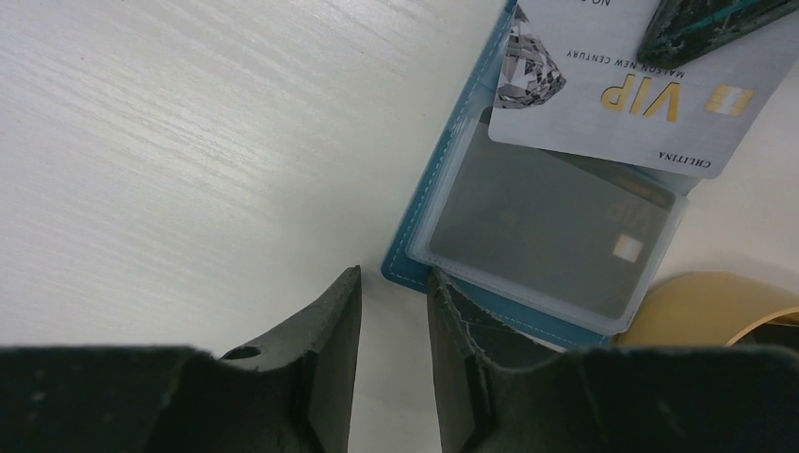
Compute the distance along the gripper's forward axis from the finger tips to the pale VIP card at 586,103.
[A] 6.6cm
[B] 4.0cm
B
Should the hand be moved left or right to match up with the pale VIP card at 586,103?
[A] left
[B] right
B
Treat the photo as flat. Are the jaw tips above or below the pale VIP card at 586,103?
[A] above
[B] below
B
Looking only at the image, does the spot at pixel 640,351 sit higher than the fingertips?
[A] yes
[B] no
B
